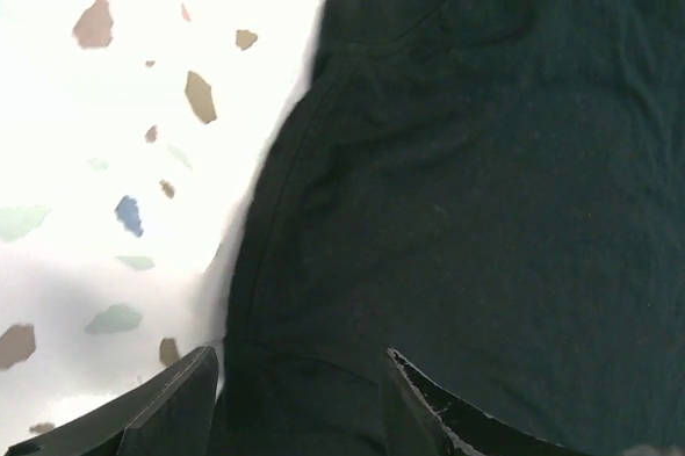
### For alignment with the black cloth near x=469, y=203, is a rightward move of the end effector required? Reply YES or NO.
YES

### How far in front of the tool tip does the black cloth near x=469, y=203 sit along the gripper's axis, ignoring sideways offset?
About 13.5 cm

